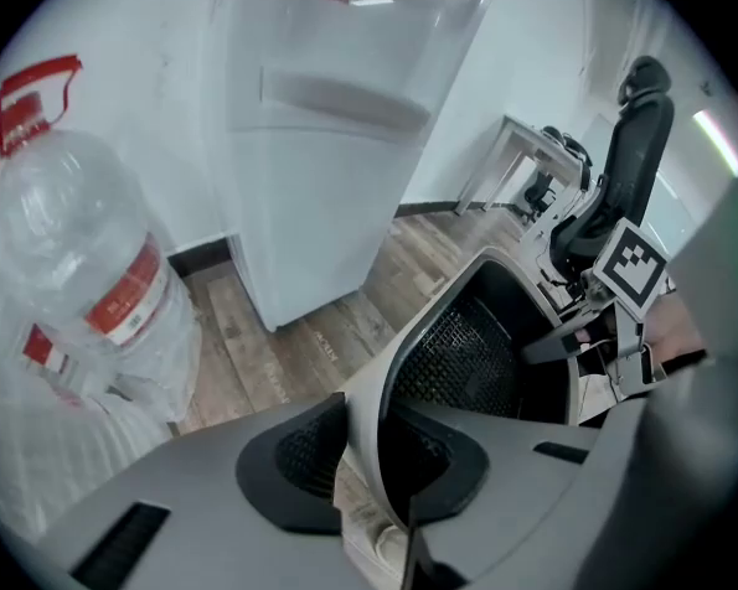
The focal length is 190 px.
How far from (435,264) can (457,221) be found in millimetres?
650

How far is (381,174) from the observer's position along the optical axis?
249mm

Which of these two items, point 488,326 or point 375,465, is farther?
point 488,326

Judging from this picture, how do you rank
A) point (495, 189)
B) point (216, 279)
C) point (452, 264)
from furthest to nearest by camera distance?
point (495, 189) → point (452, 264) → point (216, 279)

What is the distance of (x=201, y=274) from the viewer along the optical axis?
0.416 metres

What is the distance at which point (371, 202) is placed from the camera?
0.946 ft

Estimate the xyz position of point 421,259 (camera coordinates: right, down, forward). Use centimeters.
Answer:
(22.0, -15.0, 77.3)

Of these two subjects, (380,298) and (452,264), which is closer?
(380,298)

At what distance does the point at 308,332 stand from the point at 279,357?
0.298 ft

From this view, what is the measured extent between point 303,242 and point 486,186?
1.817m

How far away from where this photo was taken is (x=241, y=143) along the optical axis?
11.2 cm

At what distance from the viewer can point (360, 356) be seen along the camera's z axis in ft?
1.467

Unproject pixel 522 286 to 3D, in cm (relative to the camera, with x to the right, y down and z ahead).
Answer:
(17.3, -1.0, 17.9)

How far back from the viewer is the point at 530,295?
17.8 cm

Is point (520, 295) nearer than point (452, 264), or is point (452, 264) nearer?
point (520, 295)

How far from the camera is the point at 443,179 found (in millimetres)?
913

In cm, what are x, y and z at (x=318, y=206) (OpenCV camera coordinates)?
(-6.4, -11.5, 22.4)

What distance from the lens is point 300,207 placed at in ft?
0.679

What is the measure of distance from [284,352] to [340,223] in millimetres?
307

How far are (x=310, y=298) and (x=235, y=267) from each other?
11.19 inches

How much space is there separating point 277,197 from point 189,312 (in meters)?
0.356

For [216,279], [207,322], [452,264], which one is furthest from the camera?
[452,264]

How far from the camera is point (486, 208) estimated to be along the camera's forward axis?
1.728m
